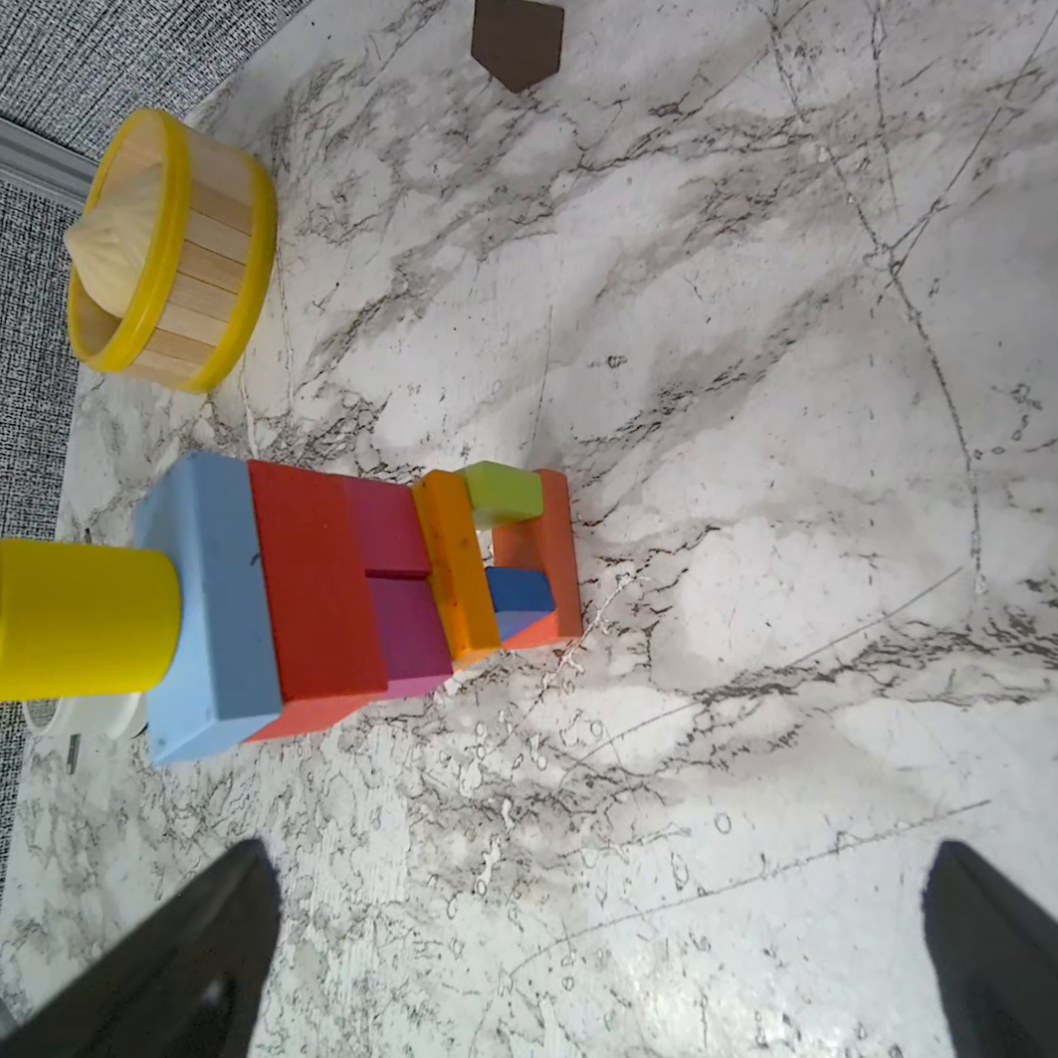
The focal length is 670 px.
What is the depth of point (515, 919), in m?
0.249
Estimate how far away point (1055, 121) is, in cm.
17.6
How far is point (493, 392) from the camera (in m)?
0.293
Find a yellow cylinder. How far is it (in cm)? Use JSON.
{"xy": [70, 613], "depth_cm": 13.2}
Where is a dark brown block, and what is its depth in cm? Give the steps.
Position in the image: (515, 29)
Edges: (472, 39), (560, 47)
Size in pixels = √((560 - 472)² + (47 - 39)²) = 88 px
True size ≈ 3.8 cm
Distance = focal length · true size / size in pixels = 670 · 3.8 / 88 = 28.9 cm
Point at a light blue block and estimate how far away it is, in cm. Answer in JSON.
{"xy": [216, 696], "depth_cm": 13.7}
